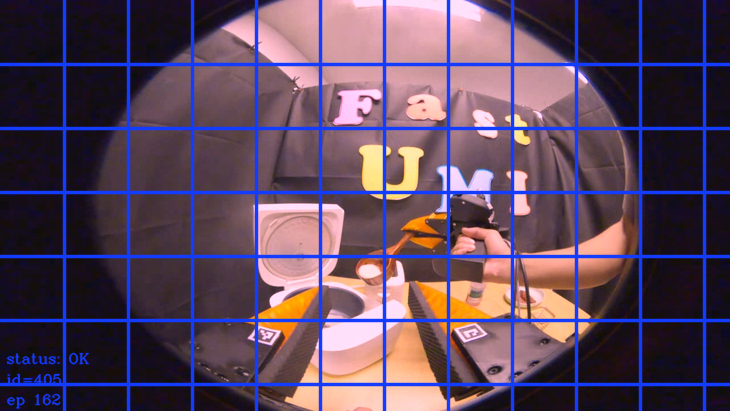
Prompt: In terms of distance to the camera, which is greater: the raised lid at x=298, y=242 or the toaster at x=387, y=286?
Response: Of the raised lid at x=298, y=242 and the toaster at x=387, y=286, the one farther from the camera is the toaster.

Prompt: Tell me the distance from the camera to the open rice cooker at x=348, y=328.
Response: From the look of it, the open rice cooker at x=348, y=328 is 28.5 centimeters from the camera.

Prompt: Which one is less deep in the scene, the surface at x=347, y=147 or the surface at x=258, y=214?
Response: In the comparison between the surface at x=347, y=147 and the surface at x=258, y=214, the closer to the camera is the surface at x=258, y=214.

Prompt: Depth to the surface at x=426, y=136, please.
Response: Relative to the camera, the surface at x=426, y=136 sits at a depth of 95.6 centimeters.

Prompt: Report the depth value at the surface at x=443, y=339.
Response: The scene depth at the surface at x=443, y=339 is 6.2 centimeters.

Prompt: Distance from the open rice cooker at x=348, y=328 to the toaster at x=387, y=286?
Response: The straight-line distance between the toaster at x=387, y=286 and the open rice cooker at x=348, y=328 is 28.3 centimeters.

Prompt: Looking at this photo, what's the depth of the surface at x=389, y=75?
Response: From the viewpoint of this photo, the surface at x=389, y=75 is 186.4 centimeters away.

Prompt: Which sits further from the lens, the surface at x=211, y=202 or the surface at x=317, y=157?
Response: Out of the surface at x=317, y=157 and the surface at x=211, y=202, the one further from the camera is the surface at x=317, y=157.

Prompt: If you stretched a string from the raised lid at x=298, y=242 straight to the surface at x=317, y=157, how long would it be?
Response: The estimated distance from the surface at x=317, y=157 to the raised lid at x=298, y=242 is 71.5 centimeters.

